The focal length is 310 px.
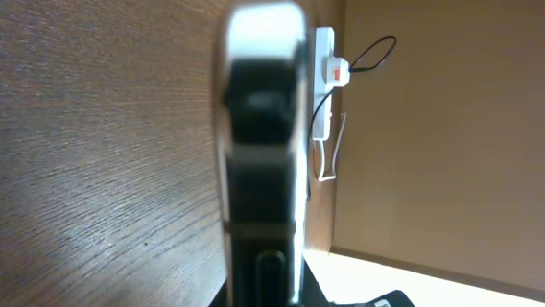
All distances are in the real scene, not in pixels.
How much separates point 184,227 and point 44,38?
143mm

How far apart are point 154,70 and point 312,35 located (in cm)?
42.2

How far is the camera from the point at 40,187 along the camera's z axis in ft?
0.416

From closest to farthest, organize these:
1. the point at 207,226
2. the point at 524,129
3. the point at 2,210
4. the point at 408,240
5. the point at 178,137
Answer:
the point at 2,210, the point at 178,137, the point at 207,226, the point at 524,129, the point at 408,240

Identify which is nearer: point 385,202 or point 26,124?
point 26,124

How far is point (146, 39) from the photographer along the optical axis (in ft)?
0.582

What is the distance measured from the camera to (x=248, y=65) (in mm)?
52

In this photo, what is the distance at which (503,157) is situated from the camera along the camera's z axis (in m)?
0.765

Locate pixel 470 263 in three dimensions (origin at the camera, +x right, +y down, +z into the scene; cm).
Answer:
(54.1, 30.0, 83.2)

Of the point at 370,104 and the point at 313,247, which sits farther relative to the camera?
the point at 370,104

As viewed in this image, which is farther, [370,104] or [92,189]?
[370,104]

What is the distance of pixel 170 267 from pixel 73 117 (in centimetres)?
12.0

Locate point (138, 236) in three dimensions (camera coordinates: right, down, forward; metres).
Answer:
(-0.077, 0.048, 0.180)

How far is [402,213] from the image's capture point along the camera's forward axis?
0.881 meters

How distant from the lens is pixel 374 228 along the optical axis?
0.919m

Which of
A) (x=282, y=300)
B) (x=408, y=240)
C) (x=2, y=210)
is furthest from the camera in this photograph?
(x=408, y=240)

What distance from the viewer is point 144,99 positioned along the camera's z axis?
7.01 inches

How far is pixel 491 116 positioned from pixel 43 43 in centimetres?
90.3

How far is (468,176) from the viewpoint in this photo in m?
0.801

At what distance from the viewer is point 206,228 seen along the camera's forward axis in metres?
0.253

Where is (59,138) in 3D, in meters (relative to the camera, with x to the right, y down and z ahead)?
(-0.090, -0.006, 0.133)

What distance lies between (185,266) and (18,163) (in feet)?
0.451

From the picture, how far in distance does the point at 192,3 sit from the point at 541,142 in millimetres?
874
